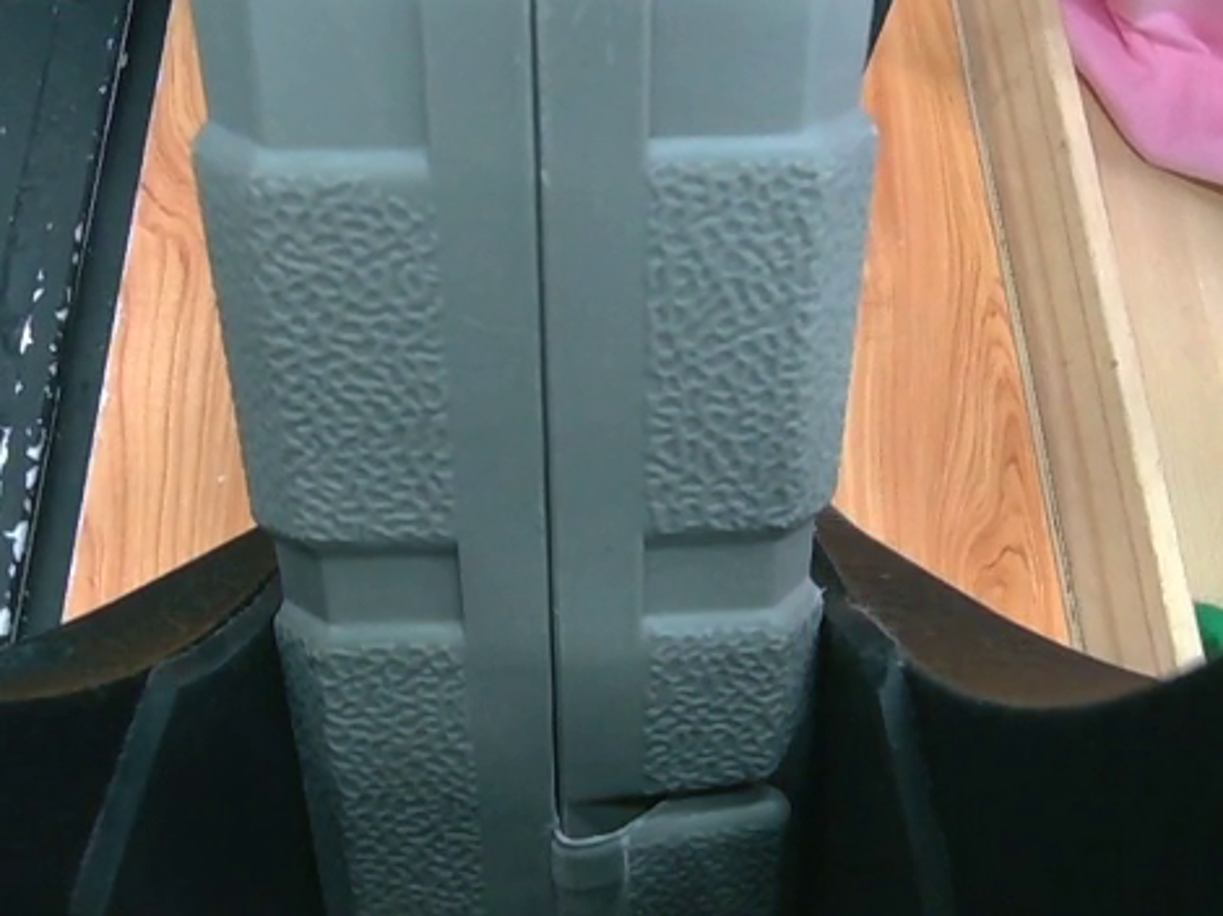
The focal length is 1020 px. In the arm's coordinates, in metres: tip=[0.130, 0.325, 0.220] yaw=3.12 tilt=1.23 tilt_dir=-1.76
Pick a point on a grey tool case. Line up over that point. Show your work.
Grey tool case: at (534, 149)
Going straight down, the gripper lands at: (319, 579)
Error right in the picture ≈ -0.037 m (measured parallel to the ground, though from here the point appears right of the landing spot)
Error up in the picture ≈ 0.005 m
Picture right, in the arm's axes = (cos(yaw), sin(yaw)) = (cos(3.12), sin(3.12)) = (-1.000, 0.022)
Picture up, in the arm's axes = (-sin(yaw), cos(yaw)) = (-0.022, -1.000)
Move = error right · picture right + error up · picture up = -0.037 · (-1.000, 0.022) + 0.005 · (-0.022, -1.000) = (0.037, -0.006) m
Goal = tip + move = (0.130, 0.325) + (0.037, -0.006) = (0.167, 0.319) m
Distance to move = √(0.037² + (-0.006)²) = 0.037 m
Already lined up (within 0.02 m)? 0.037 ≥ 0.02, so no
